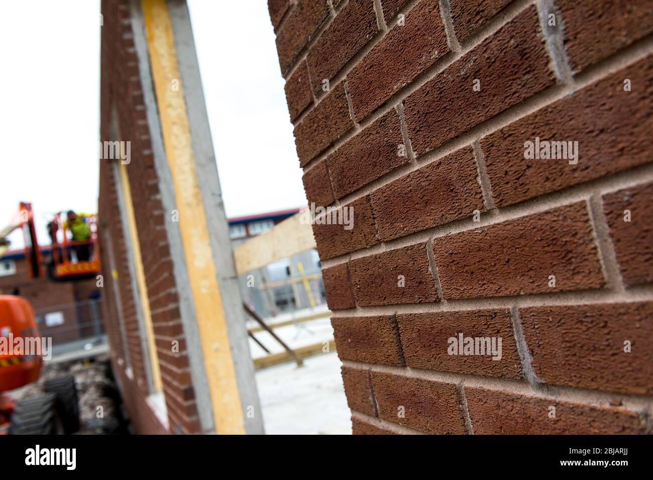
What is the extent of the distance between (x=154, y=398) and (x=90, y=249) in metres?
13.0

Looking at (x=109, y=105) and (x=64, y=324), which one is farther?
(x=64, y=324)

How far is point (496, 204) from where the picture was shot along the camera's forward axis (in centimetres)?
73

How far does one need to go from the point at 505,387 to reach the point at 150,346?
6.11 m

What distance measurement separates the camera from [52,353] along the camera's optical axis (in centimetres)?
2203

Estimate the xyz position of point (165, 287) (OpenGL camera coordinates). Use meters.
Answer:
(-1.04, -0.31, -3.09)

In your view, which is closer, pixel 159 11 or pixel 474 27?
pixel 474 27

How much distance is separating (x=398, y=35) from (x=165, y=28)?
2.82 meters

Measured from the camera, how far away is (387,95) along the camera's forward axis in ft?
2.97

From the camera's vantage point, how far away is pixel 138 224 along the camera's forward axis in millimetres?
4125

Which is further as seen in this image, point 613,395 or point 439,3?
point 439,3

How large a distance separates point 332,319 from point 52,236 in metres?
17.0

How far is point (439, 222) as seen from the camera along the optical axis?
0.83m

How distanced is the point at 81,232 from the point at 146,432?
12372mm

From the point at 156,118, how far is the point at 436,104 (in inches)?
110

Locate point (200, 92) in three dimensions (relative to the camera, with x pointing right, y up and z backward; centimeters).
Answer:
(-84, 98, -318)

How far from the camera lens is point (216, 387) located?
3.00m

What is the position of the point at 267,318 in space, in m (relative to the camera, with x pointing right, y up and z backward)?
(-2.13, -2.85, -17.38)

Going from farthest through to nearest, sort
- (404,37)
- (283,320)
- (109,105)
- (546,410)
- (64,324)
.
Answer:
(64,324), (283,320), (109,105), (404,37), (546,410)

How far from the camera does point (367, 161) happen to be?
3.22ft

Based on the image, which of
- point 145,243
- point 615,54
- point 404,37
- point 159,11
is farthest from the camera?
point 145,243

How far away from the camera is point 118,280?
27.7ft

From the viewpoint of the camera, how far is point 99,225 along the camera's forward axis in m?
12.8
